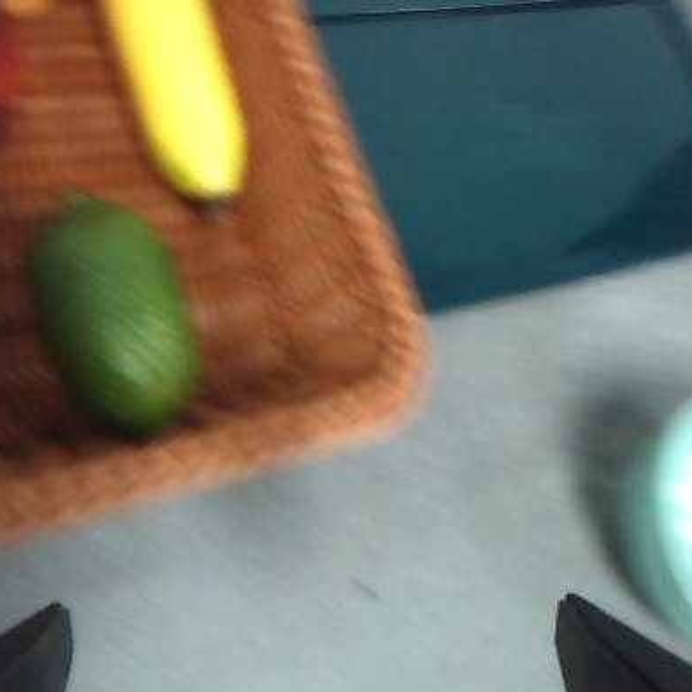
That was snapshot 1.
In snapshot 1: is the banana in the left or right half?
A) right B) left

B)

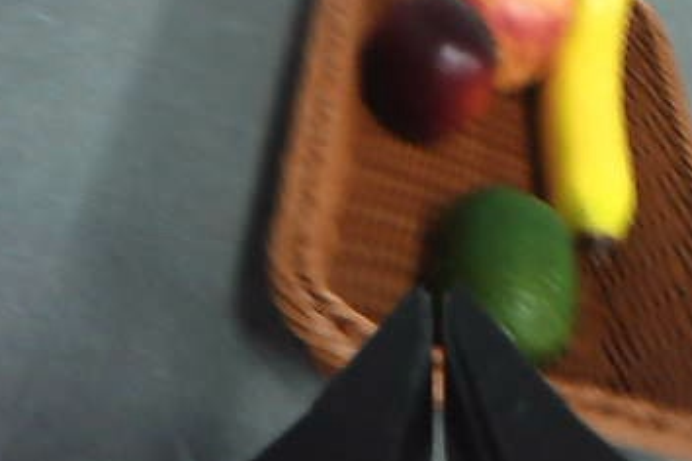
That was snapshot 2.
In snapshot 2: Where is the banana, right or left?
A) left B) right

B)

